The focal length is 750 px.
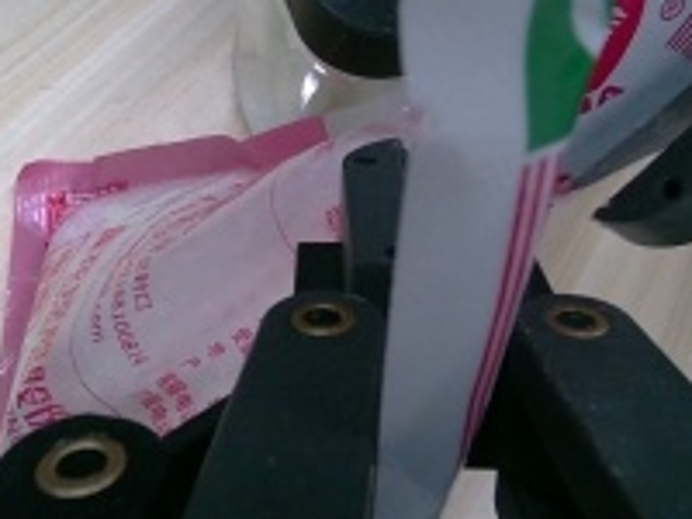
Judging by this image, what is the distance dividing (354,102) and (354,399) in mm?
118

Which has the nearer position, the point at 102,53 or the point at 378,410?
the point at 378,410

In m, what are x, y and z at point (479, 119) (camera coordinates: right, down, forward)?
(0.010, -0.010, 0.054)

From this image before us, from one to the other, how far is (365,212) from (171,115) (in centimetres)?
15.2

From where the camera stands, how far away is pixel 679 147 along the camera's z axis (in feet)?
0.37

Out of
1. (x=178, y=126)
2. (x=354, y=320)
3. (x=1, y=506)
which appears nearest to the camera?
(x=1, y=506)

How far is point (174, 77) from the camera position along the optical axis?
0.24 meters

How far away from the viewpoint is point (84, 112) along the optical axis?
22.6cm

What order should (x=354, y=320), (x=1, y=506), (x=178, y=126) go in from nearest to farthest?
(x=1, y=506) < (x=354, y=320) < (x=178, y=126)

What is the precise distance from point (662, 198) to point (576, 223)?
135 mm

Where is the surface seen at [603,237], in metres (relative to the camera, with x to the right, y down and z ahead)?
(0.084, -0.008, 0.245)

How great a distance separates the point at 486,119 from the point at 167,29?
8.47 inches

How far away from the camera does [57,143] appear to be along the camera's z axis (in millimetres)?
220

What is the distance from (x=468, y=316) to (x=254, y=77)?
168 millimetres

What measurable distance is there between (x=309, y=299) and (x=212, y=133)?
16.1 centimetres

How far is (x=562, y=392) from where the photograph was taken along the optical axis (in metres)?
0.07

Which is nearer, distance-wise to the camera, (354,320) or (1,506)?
(1,506)

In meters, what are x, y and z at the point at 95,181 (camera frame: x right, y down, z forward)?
(-0.071, -0.022, 0.212)

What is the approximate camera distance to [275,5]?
0.18m

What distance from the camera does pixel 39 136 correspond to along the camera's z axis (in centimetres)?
22.0

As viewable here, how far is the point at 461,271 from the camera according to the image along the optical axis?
6.0 cm

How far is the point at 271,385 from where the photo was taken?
0.07 m

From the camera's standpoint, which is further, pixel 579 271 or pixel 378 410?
pixel 579 271
